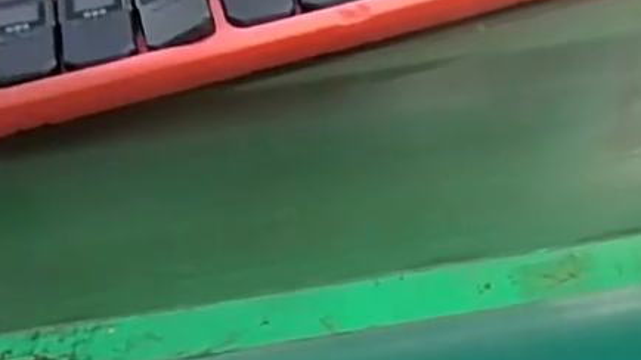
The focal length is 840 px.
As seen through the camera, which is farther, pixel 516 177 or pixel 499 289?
pixel 516 177

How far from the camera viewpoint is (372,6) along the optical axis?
631mm

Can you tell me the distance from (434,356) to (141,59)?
1.009ft

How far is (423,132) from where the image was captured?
2.188ft

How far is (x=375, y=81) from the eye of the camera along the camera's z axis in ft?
2.152

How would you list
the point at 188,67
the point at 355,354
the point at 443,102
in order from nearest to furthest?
the point at 355,354
the point at 188,67
the point at 443,102

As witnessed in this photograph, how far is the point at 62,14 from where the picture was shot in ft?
2.143

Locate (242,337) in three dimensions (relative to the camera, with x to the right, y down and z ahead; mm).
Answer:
(-41, 83, 445)

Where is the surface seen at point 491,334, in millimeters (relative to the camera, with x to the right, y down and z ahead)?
(90, 81, 438)

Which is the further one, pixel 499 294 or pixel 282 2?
pixel 282 2

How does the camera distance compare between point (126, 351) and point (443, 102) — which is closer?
point (126, 351)

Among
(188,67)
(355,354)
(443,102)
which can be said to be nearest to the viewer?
(355,354)

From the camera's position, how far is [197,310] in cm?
46.4

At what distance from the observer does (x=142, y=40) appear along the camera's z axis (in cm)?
63.0

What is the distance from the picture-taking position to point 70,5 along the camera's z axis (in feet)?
2.163

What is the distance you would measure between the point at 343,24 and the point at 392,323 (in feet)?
0.878

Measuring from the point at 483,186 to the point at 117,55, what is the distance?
304mm

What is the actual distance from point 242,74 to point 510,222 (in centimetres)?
25.0

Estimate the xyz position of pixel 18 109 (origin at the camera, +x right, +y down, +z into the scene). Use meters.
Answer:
(-0.207, -0.048, 0.584)

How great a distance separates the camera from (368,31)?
637mm

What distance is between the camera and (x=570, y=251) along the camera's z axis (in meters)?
0.464

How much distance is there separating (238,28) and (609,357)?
0.356m

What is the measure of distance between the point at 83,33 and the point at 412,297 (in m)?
0.338
